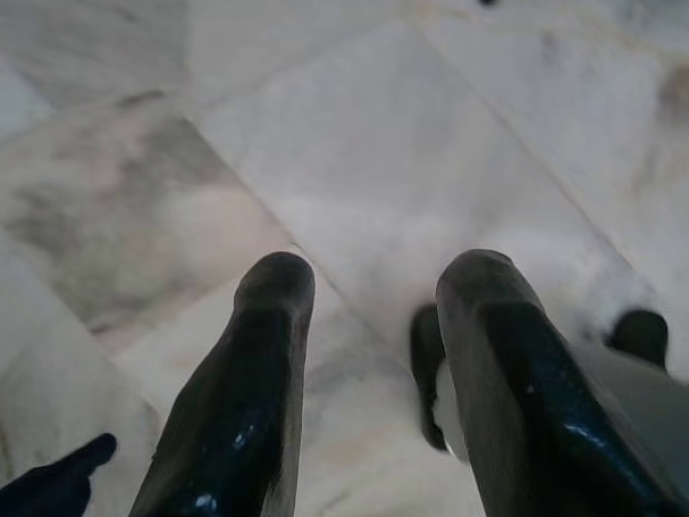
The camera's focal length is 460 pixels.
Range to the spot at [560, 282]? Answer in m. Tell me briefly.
0.608 meters from the camera.
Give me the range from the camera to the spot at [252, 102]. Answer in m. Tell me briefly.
Approximately 0.614 meters.
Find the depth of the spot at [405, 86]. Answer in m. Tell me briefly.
I'd say 0.608 meters.
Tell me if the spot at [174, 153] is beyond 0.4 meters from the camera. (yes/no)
yes
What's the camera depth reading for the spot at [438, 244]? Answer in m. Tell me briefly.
Depth: 0.608 meters.
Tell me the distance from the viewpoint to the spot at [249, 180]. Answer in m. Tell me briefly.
About 0.615 meters from the camera.
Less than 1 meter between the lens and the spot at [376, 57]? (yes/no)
yes
